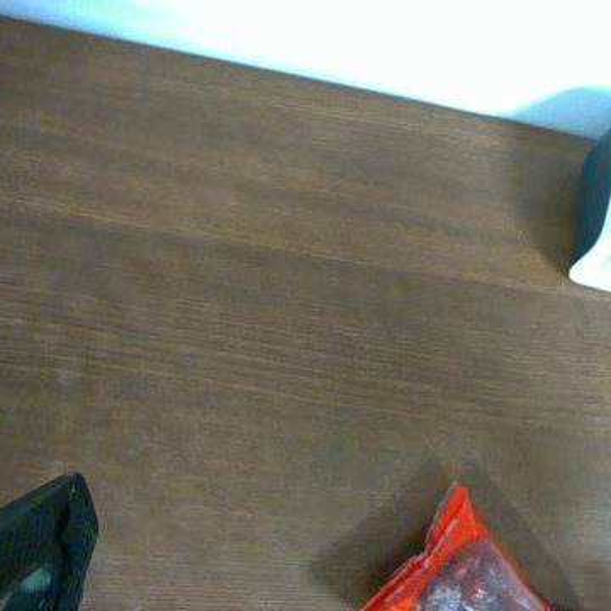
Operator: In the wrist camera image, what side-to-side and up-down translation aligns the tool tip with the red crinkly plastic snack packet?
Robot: The offset is 2.2 inches right and 8.6 inches down.
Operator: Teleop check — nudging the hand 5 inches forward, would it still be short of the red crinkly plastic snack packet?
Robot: yes
